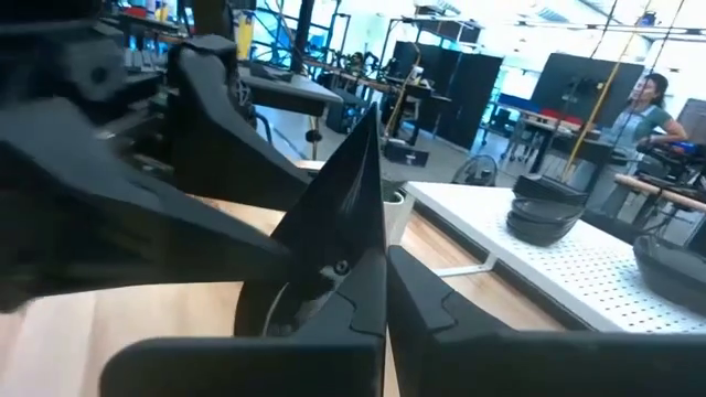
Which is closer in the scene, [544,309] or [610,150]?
[544,309]

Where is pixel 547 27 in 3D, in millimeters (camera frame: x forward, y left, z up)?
(4131, -2291, 2038)

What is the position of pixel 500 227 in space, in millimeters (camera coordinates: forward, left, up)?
(357, -149, -25)

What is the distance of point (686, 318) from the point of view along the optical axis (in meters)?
0.28

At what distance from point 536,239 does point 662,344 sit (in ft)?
1.07

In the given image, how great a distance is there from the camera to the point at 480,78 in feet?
14.89

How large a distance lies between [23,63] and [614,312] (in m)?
0.34

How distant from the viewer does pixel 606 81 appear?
229.2 cm

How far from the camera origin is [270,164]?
13.8 centimetres

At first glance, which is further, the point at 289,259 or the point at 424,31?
the point at 424,31

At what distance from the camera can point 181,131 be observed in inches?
5.69

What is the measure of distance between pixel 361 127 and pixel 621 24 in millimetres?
4920

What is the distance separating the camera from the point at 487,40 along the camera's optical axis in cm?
445.5

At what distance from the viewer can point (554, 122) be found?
8.818 feet

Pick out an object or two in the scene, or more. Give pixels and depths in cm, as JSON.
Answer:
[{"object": "plate", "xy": [352, 193], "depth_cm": 11.2}]

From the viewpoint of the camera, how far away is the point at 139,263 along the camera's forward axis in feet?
0.34

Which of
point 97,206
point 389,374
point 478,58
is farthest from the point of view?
point 478,58
